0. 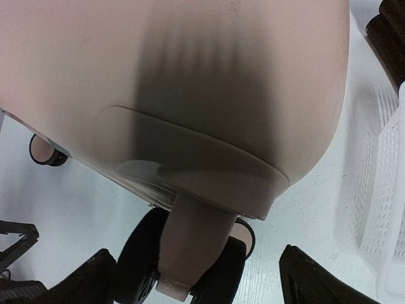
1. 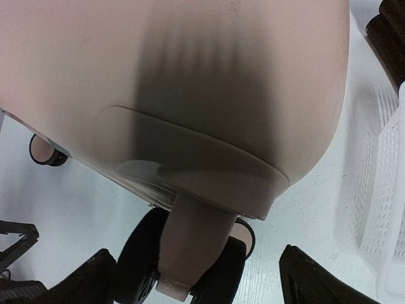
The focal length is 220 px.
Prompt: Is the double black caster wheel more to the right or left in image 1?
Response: Left.

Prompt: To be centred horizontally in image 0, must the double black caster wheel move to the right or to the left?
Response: Right.

